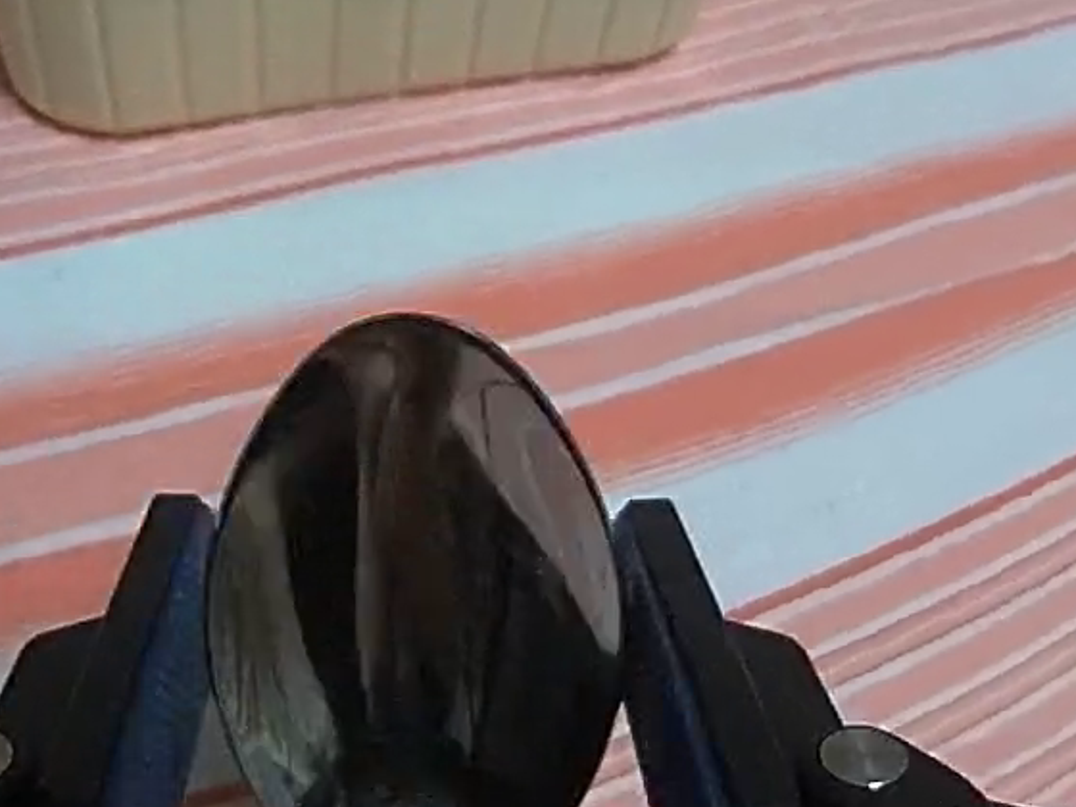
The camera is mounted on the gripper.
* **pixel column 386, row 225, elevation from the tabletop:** 0 inches.
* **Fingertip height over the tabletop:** 2 inches.
